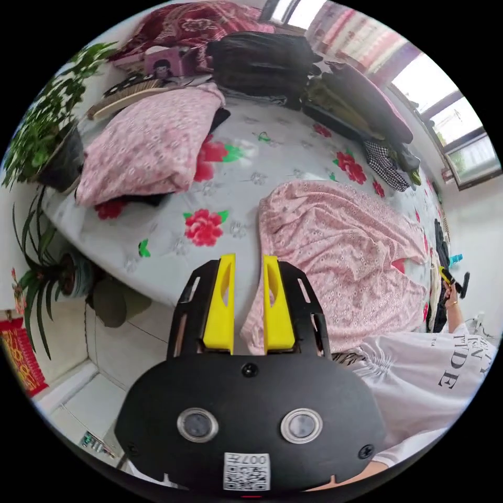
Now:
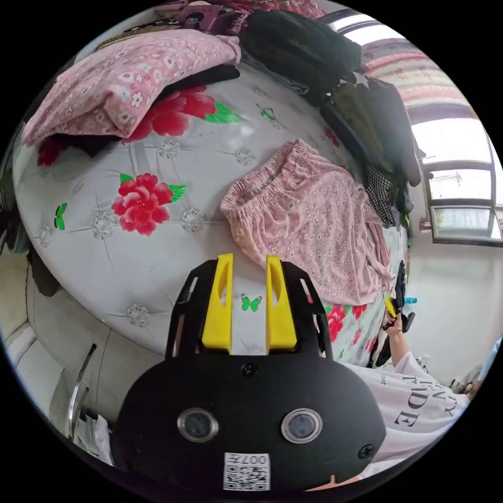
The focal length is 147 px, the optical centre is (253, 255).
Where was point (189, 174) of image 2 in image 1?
[227, 202]
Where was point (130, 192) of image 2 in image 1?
[193, 222]
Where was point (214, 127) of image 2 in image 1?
[231, 164]
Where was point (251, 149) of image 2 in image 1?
[261, 171]
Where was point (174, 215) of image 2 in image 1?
[226, 230]
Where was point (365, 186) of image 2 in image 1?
[367, 161]
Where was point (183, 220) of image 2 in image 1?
[232, 231]
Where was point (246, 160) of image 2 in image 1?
[260, 180]
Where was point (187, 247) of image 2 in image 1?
[240, 247]
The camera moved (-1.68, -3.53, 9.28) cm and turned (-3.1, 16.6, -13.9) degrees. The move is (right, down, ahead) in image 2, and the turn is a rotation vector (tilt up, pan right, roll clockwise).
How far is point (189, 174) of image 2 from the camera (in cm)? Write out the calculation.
Match in image 1: (227, 202)
Lens distortion: too large to triangulate
Depth ~ 17.1 cm
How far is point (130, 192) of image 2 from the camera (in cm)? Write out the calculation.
Match in image 1: (193, 222)
Lens distortion: too large to triangulate
Depth ~ 13.4 cm
